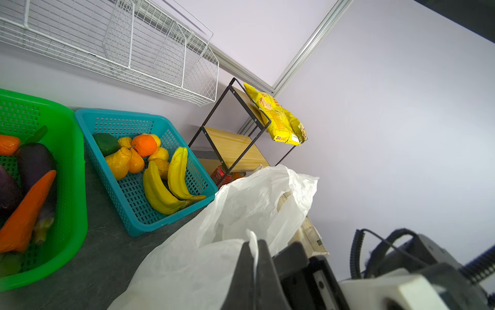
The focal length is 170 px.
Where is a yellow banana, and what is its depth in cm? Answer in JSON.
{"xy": [178, 166], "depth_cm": 55.0}
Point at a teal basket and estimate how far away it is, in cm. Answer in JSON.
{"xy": [121, 124], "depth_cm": 52.9}
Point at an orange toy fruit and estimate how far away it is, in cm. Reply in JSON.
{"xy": [145, 142], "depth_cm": 53.0}
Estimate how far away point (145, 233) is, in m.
0.44
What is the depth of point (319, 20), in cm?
74.9
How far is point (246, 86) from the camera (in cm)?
55.7
